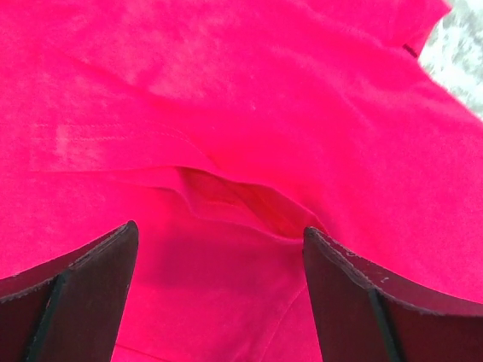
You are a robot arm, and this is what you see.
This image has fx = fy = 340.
Compared with the fingertips, the red cloth located at 235,118 sits off to the side by 6 mm right.
The fingertips would come level with the red cloth located at 235,118 after a forward move of 71 mm.
